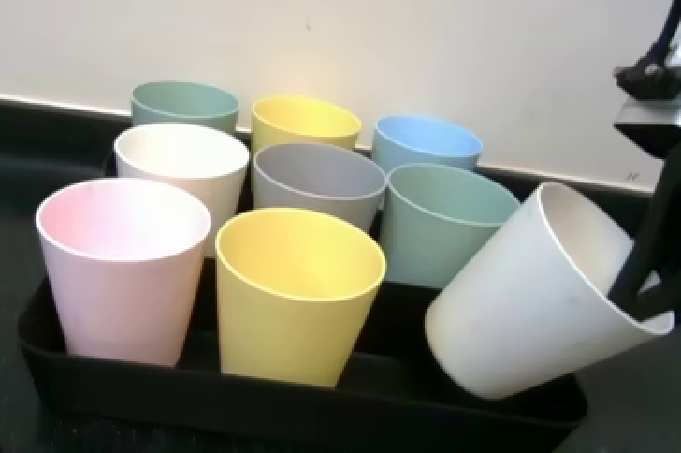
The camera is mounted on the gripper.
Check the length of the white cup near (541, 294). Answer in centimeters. Around 10.4 cm, longest side.
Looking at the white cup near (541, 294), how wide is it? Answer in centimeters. It measures about 6.8 cm.
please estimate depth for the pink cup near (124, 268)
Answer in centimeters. Approximately 25.7 cm.
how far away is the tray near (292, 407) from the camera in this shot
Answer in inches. Depth: 10.9 in.
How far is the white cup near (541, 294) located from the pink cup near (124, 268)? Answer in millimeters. Just about 173 mm.
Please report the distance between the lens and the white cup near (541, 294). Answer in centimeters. It's about 24.7 cm away.
